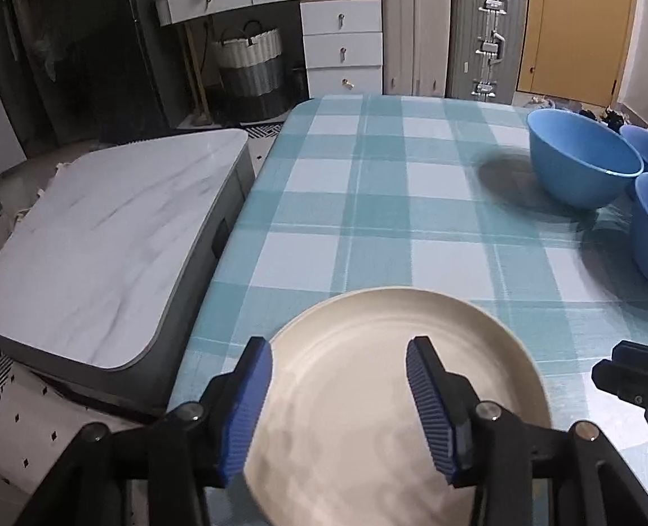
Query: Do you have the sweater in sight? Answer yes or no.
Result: No
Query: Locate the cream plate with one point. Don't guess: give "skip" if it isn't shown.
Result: (387,450)
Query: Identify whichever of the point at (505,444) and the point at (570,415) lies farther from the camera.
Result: The point at (570,415)
